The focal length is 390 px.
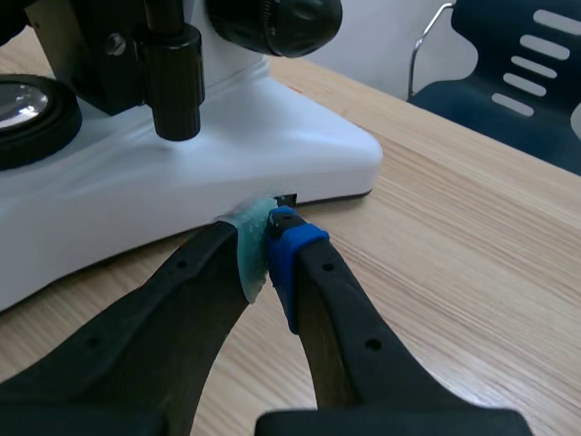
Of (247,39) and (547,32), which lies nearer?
(247,39)

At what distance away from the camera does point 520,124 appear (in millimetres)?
929

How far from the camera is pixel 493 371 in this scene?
0.652 ft

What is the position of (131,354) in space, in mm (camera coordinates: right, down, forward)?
(-27, 23, 66)

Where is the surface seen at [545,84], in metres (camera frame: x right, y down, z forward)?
(0.614, -0.321, 0.892)

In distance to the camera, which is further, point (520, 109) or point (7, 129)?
point (520, 109)

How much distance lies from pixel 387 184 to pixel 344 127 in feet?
0.209

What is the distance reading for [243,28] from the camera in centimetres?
18.7

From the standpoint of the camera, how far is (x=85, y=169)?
0.591 ft

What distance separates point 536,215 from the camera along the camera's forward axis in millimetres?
282

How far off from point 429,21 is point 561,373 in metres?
1.006

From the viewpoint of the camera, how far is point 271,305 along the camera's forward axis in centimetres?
21.4

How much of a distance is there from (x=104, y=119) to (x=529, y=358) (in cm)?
25.8

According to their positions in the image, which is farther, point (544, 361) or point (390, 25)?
point (390, 25)

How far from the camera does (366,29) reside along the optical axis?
1038mm

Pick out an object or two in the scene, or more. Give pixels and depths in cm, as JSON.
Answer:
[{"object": "white-and-black microscope", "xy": [130, 189], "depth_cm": 18.9}]

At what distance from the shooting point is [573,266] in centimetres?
25.2

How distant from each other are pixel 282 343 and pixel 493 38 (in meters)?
0.979
